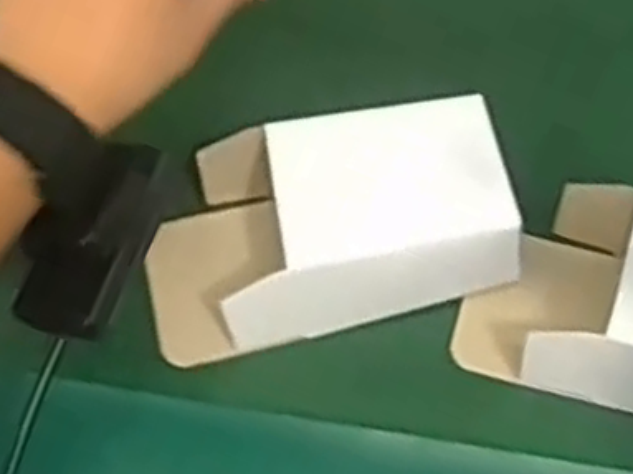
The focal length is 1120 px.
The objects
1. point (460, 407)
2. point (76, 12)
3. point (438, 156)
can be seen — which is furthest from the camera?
point (460, 407)

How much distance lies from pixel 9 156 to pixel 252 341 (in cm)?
13.1

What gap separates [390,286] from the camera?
0.424 m

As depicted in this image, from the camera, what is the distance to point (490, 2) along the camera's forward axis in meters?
0.808

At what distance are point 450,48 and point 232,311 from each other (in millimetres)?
453

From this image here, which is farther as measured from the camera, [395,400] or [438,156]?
[395,400]

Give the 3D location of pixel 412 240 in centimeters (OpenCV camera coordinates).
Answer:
(3.5, 0.1, 41.0)

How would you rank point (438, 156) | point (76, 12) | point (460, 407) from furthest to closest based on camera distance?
point (460, 407) → point (438, 156) → point (76, 12)

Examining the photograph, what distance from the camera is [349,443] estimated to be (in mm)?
441

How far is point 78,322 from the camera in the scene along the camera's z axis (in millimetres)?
368

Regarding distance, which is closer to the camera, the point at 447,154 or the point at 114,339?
the point at 447,154

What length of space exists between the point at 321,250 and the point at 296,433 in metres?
0.076

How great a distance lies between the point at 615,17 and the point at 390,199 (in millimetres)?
440

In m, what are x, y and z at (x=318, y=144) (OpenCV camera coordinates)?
(0.001, -0.035, 0.429)

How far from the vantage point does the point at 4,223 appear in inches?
13.72

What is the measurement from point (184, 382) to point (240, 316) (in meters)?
0.067

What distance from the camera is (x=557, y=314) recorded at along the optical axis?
43.7 centimetres

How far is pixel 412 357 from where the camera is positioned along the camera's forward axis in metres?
0.466

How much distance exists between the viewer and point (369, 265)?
1.353 feet

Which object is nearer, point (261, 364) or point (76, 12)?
point (76, 12)

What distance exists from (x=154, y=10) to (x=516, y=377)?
0.193m

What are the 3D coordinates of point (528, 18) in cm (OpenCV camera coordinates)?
(15.4, -15.9, 80.6)

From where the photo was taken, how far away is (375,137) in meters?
0.426
